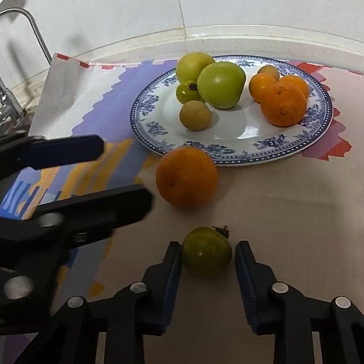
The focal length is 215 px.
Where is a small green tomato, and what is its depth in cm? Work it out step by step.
Pixel: (206, 250)
Opposite edges: (206, 226), (208, 276)
Size in the image = sqrt((208 - 206)**2 + (276 - 226)**2) = 50 px
Real size ~ 2.7 cm
Distance from the camera = focal length * real size / size in the image = 215 * 2.7 / 50 = 11.6 cm
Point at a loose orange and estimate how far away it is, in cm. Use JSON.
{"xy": [186, 176], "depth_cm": 12.6}
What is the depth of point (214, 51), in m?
0.282
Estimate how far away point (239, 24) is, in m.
0.248
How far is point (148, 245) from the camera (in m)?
0.137
